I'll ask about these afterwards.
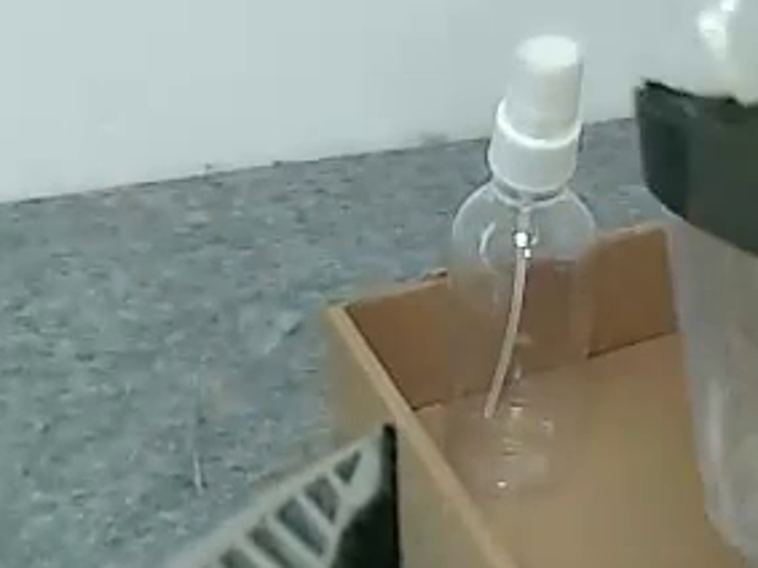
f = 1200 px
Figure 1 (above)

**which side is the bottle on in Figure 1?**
right

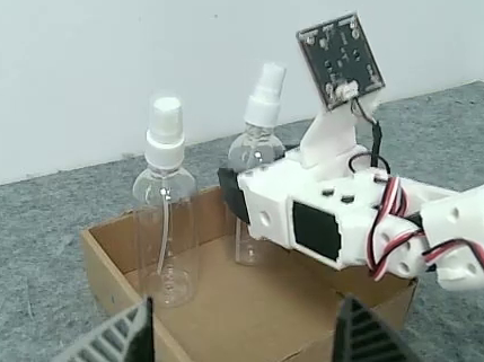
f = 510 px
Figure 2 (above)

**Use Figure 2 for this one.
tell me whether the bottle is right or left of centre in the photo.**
left

